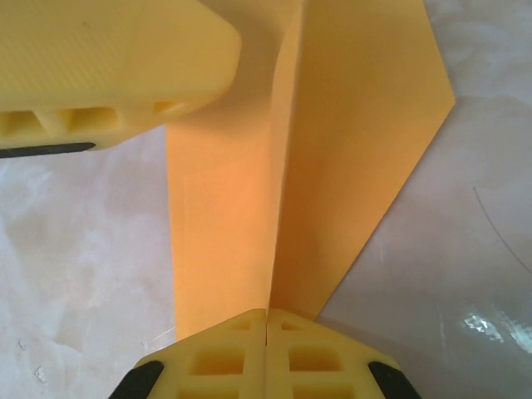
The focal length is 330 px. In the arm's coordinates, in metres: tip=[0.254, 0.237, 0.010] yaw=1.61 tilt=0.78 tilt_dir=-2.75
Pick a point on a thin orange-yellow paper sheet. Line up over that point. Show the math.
Thin orange-yellow paper sheet: at (287, 172)
Where the gripper would land: (271, 325)
Error right in the image ~ 0.007 m
Error up in the image ~ 0.046 m
Image right, in the arm's axes = (cos(yaw), sin(yaw)) = (cos(1.61), sin(1.61)) = (-0.039, 0.999)
Image up, in the arm's axes = (-sin(yaw), cos(yaw)) = (-0.999, -0.039)
Move = error right * image right + error up * image up = 0.007 * (-0.039, 0.999) + 0.046 * (-0.999, -0.039) = (-0.046, 0.005) m
Target = tip + move = (0.254, 0.237) + (-0.046, 0.005) = (0.208, 0.242) m
Length of the move = sqrt((-0.046)**2 + 0.005**2) = 0.046 m
Lined up before moving (within 0.02 m)? 0.046 >= 0.02, so no
